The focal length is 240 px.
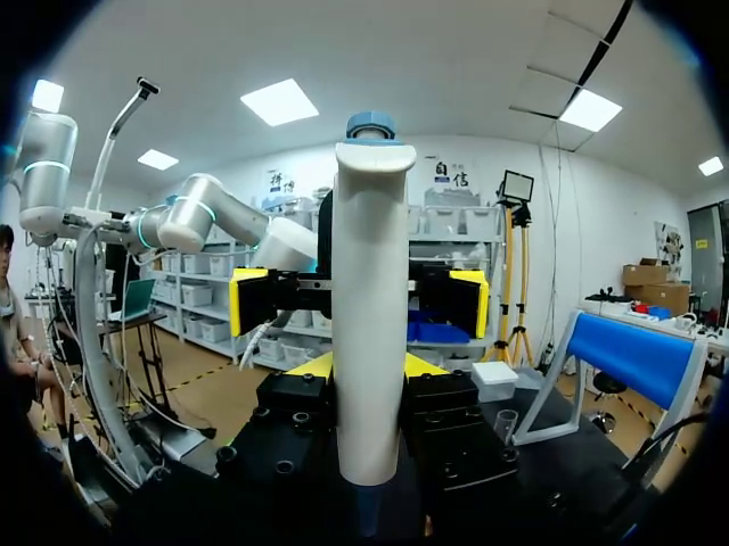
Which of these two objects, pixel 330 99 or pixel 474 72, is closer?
pixel 474 72

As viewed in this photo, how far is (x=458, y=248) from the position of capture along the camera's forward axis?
2.099 meters

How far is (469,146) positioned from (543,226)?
1.211m

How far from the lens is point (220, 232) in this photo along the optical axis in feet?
7.580

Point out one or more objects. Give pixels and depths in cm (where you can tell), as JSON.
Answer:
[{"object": "small clear beaker", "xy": [506, 425]}, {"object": "pipette", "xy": [368, 340], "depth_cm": 6.9}]

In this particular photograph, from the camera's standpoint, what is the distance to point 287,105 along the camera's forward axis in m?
1.807

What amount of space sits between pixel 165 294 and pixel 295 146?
117.18 inches

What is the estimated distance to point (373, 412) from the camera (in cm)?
7.1

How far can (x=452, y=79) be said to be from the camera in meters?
1.435

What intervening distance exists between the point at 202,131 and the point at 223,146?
0.473 metres

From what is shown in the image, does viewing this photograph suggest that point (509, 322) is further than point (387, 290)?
Yes

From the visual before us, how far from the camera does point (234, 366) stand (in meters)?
2.123

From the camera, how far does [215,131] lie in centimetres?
207.5

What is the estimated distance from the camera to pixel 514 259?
83.23 inches

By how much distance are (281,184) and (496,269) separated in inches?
102.59

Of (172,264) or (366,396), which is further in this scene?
(172,264)

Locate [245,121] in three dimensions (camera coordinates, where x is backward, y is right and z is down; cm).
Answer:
(-201.6, -134.9, -157.5)

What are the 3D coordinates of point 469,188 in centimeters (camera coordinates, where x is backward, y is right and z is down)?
(-227.8, 105.2, -81.3)
